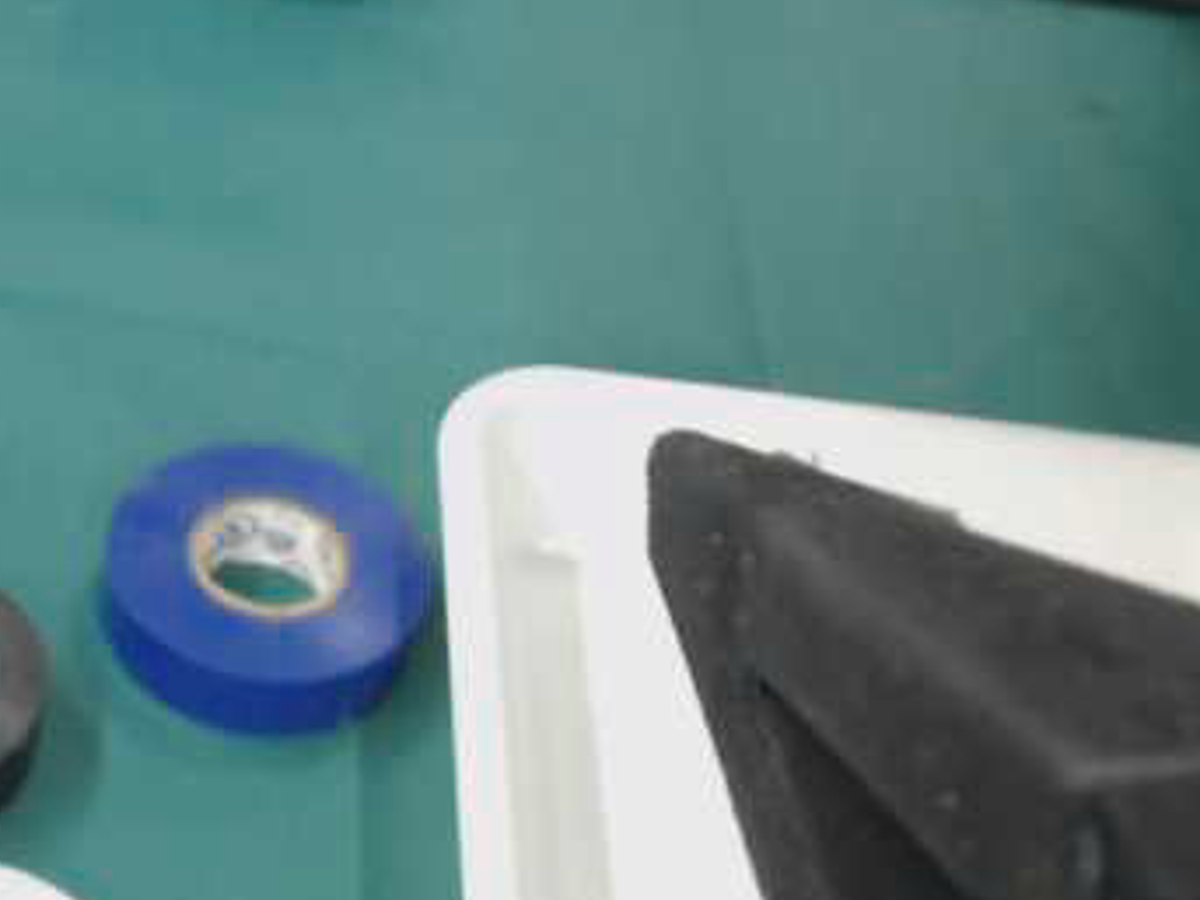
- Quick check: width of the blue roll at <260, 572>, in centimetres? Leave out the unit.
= 7.1
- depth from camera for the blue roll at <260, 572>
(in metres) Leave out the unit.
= 0.508
